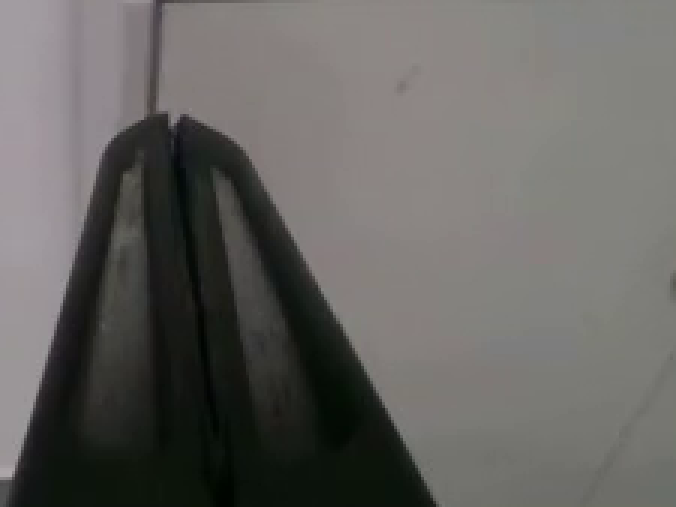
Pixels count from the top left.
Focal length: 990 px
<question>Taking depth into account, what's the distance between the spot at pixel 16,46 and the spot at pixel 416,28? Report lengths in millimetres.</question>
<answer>Around 320 mm.</answer>
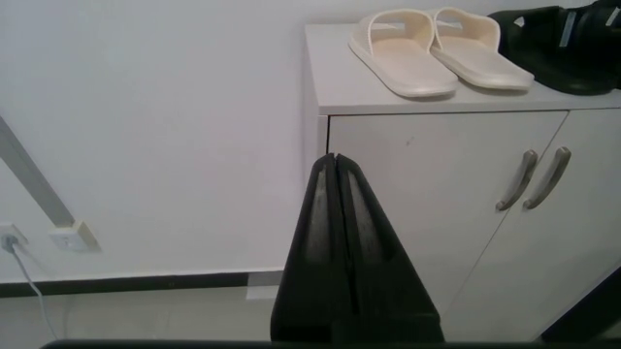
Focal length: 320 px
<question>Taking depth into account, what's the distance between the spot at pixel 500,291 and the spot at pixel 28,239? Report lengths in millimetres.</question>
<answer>Around 973 mm.</answer>
